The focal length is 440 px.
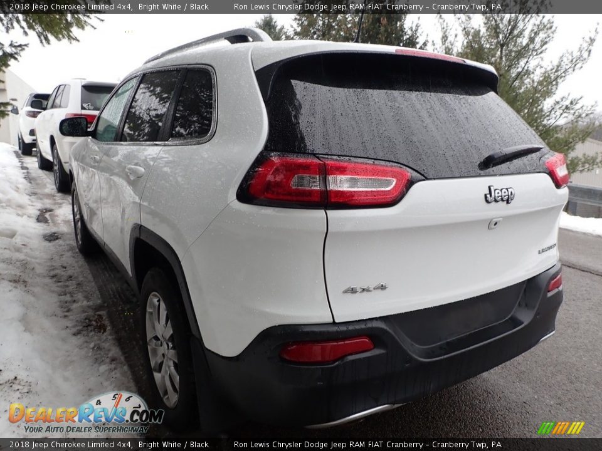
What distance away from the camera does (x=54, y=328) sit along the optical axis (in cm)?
310

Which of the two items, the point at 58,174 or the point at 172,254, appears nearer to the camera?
the point at 172,254

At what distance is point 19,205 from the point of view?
6.41m

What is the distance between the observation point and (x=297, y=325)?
1.51 meters

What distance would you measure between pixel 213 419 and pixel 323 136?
127 centimetres

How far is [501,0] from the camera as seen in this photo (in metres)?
13.3

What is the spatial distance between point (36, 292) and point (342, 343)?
10.4 ft

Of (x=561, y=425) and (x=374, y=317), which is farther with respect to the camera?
(x=561, y=425)

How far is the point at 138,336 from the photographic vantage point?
123 inches

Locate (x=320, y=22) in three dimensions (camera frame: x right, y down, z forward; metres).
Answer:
(0.89, -9.44, 20.25)

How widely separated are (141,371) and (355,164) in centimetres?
201

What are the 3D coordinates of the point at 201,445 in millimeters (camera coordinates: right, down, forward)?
(-494, 1093, 2164)

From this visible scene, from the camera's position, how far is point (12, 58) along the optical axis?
5.03 meters

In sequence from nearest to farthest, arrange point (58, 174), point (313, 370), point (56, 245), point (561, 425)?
point (313, 370) → point (561, 425) → point (56, 245) → point (58, 174)

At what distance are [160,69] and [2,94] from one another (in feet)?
97.0

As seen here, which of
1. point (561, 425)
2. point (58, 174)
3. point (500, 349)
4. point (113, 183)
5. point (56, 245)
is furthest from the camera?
point (58, 174)

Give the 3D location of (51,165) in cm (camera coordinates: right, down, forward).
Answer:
(-578, -139, 1007)

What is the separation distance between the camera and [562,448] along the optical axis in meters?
2.18

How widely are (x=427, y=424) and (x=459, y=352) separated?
784mm

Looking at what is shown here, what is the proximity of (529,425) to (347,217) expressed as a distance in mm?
1778

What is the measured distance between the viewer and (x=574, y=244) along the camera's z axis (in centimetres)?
660

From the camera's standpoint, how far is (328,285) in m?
1.51

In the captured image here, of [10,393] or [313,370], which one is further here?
[10,393]
